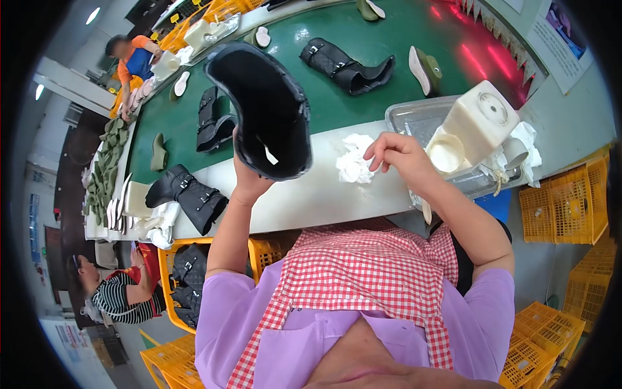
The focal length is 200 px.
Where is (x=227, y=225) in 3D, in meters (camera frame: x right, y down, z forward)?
(-0.170, 0.060, 0.343)

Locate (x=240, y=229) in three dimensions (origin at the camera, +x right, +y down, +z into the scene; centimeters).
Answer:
(-14.8, 6.9, 35.4)

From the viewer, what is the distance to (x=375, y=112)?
55.4 centimetres

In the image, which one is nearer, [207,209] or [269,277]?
[269,277]

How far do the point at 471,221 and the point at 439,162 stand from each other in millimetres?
184

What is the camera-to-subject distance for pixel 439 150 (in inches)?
15.79

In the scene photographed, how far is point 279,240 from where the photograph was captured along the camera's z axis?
79.8cm

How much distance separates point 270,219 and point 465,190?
1.706 ft

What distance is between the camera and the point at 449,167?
0.388 metres

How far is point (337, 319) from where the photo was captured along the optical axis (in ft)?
0.663

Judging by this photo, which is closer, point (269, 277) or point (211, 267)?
point (269, 277)

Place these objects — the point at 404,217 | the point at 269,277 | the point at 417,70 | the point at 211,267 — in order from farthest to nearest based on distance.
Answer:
the point at 404,217 → the point at 417,70 → the point at 211,267 → the point at 269,277

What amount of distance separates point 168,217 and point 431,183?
839 mm

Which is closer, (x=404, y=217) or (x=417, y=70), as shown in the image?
(x=417, y=70)

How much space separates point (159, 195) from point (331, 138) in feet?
2.054

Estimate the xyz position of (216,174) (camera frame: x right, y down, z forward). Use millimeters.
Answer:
(-353, -65, 625)

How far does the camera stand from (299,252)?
1.102ft

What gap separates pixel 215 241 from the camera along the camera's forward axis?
353 mm

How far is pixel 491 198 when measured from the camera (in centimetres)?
62.7

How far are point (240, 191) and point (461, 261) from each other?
48.4 cm

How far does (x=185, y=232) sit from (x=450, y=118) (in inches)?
35.47

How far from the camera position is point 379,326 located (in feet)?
0.643

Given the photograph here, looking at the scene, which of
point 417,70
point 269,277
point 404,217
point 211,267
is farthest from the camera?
point 404,217
